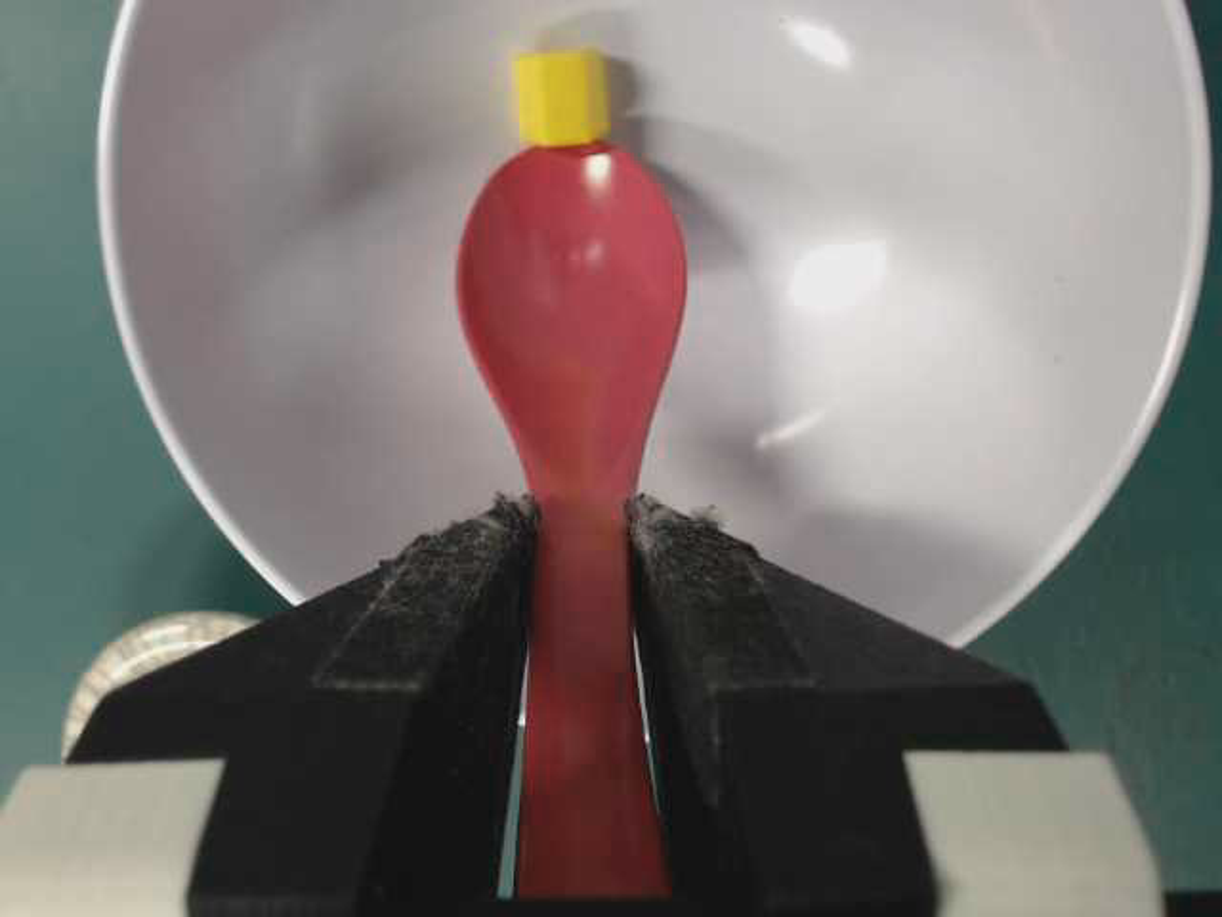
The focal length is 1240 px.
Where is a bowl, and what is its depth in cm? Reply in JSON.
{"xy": [993, 383], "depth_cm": 20.6}
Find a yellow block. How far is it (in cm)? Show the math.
Pixel: (564, 98)
Edges: (517, 102), (607, 95)
Size in pixels = sqrt((607 - 517)**2 + (102 - 95)**2) = 90 px
Actual size ~ 1.5 cm
Distance from the camera = focal length * actual size / size in pixels = 1240 * 1.5 / 90 = 20.7 cm
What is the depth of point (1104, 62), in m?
0.190
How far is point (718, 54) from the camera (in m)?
0.224
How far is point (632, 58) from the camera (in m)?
0.224
